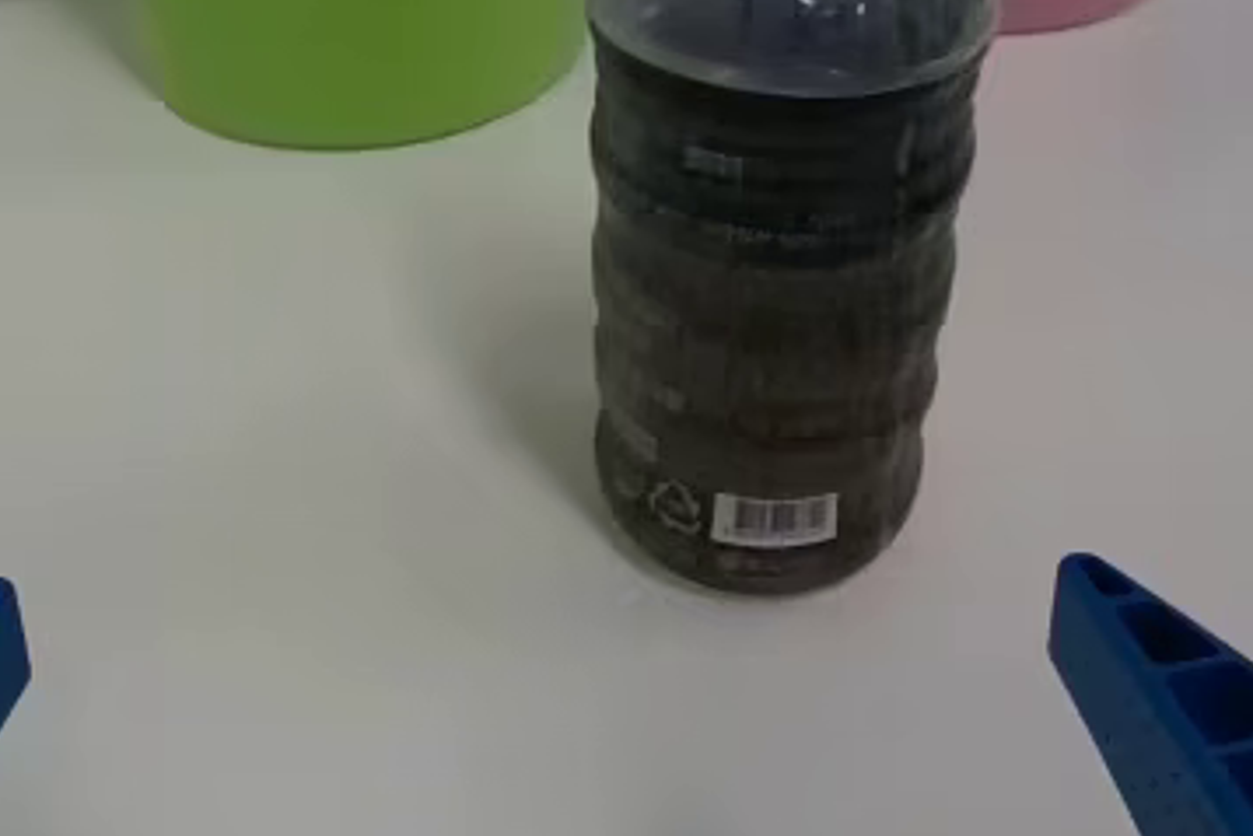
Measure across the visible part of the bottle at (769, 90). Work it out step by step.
True span ≈ 6.3 cm
Edges: (596, 90), (978, 90)
Apparent span = 978 − 596 = 382 px
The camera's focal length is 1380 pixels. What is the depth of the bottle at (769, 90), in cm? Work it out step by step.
Distance from the camera = focal length × true span ÷ apparent span = 1380 × 6.3 ÷ 382 = 22.8 cm
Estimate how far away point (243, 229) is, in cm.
38.9
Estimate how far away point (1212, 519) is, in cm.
28.3
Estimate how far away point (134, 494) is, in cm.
30.6
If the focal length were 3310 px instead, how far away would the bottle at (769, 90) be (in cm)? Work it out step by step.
Distance from the camera = focal length × true span ÷ apparent span = 3310 × 6.3 ÷ 382 = 54.6 cm
